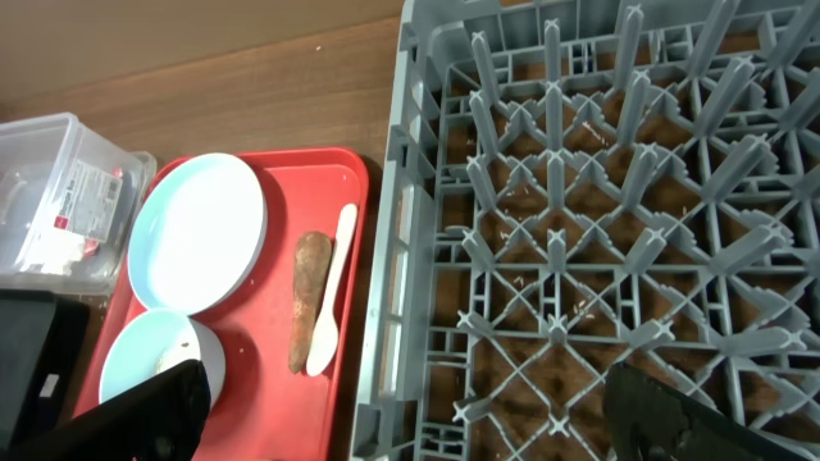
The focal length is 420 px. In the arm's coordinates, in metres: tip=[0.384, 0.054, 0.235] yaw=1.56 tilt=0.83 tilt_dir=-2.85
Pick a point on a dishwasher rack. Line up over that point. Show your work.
Dishwasher rack: pixel (577, 192)
Spot straight below the gripper: (505, 382)
Offset right in the image ≈ 0.068 m
Offset up in the image ≈ 0.147 m
Image right, in the arm's axes = (cos(yaw), sin(yaw)) = (cos(1.56), sin(1.56)) = (0.011, 1.000)
Image up, in the arm's axes = (-sin(yaw), cos(yaw)) = (-1.000, 0.011)
Move = offset right · image right + offset up · image up = 0.068 · (0.011, 1.000) + 0.147 · (-1.000, 0.011) = (-0.146, 0.070) m
New position = tip + move = (0.384, 0.054) + (-0.146, 0.070) = (0.238, 0.124) m
Length of the move = √((-0.146)² + 0.070²) = 0.162 m
Lined up already (within 0.02 m)? 0.162 ≥ 0.02, so no
